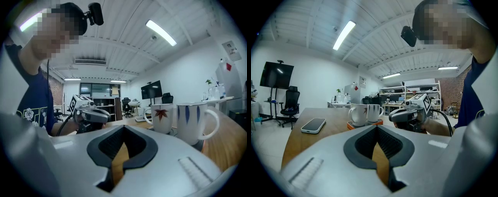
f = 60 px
(1) Which is nearer in depth, pixel (137, 125) or the red leaf at (161, 113)?
Solution: The red leaf at (161, 113).
(2) Pixel (167, 71) vs pixel (149, 71): is the first one farther from the camera?
Solution: No.
(3) Ranking pixel (93, 58) and pixel (115, 81) by distance from the camera, which comes out farther?
Solution: Pixel (115, 81).
(4) Along the viewing direction, how far away is pixel (105, 65)?
Solution: Roughly 2.40 meters.
(5) I'd like the distance from the camera to pixel (98, 67).
Solution: Roughly 2.49 meters.
